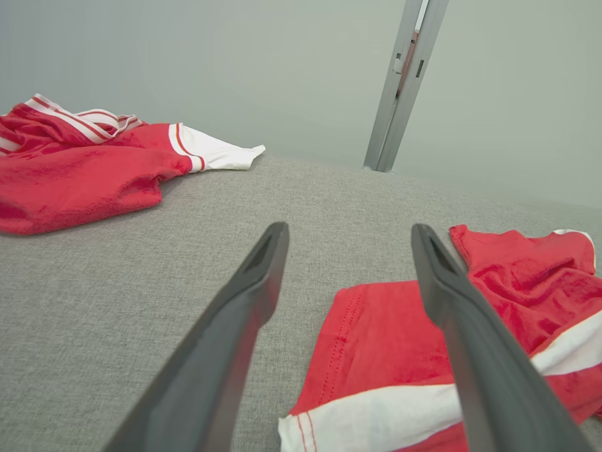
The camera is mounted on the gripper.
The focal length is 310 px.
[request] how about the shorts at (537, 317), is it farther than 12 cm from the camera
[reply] yes
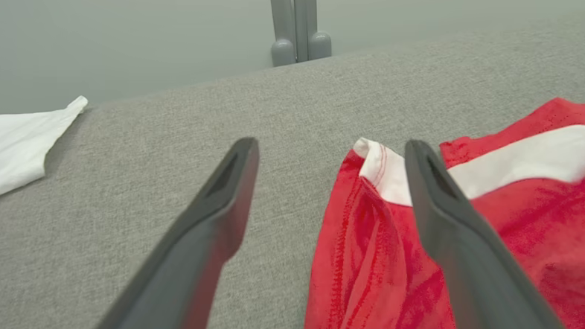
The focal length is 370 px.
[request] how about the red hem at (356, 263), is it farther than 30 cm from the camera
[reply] no
